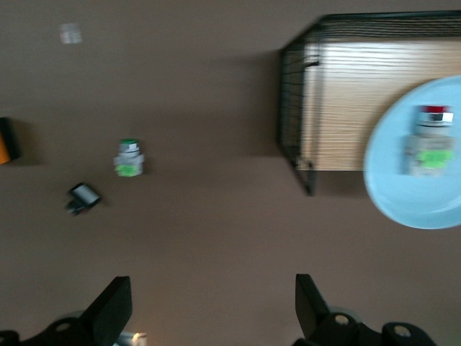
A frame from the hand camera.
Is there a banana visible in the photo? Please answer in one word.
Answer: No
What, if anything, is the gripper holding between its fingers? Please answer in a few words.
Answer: Nothing; the gripper is open
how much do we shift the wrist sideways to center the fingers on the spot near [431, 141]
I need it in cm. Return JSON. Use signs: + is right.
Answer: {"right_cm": 23.4}
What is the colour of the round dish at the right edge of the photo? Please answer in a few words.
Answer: Light blue
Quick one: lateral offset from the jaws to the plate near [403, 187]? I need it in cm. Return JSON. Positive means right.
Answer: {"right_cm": 22.8}
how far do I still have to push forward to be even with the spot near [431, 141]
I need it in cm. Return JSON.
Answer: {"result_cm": 15.6}
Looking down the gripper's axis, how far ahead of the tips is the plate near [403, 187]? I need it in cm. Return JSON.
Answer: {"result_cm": 19.4}
